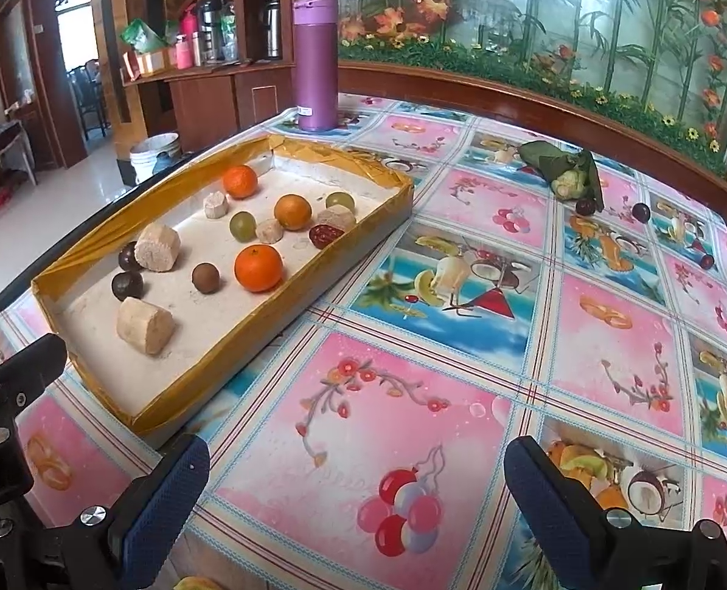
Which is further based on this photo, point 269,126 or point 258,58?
point 258,58

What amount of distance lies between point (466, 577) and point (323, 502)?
7.9 cm

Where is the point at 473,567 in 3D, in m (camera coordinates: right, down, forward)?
(0.053, 0.125, 0.135)

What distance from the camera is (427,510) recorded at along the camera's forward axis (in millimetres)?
158

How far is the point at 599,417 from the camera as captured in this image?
0.196 metres

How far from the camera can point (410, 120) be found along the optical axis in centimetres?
56.1

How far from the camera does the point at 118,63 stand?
149.6 cm

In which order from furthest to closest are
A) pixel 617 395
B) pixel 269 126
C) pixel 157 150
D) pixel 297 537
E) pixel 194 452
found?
pixel 157 150 → pixel 269 126 → pixel 617 395 → pixel 297 537 → pixel 194 452

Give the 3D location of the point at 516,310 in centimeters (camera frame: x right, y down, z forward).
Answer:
(11.4, 1.0, 26.2)

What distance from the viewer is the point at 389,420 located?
0.195 m

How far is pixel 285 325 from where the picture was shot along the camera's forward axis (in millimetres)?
235

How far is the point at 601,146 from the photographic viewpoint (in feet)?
3.372

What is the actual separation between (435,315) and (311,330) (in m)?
0.086

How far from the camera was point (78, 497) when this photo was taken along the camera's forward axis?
0.451ft

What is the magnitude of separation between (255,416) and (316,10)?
51.0cm

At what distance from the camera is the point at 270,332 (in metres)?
0.221

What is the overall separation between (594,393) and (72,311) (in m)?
0.404

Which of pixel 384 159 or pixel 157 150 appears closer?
pixel 384 159

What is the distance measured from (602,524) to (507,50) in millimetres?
1436

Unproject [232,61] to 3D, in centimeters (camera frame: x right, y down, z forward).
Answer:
(-56.9, -106.5, 136.9)

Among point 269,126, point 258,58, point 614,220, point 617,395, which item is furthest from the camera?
point 258,58

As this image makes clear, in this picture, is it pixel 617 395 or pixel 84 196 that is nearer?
pixel 617 395

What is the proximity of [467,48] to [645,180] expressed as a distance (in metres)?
0.969
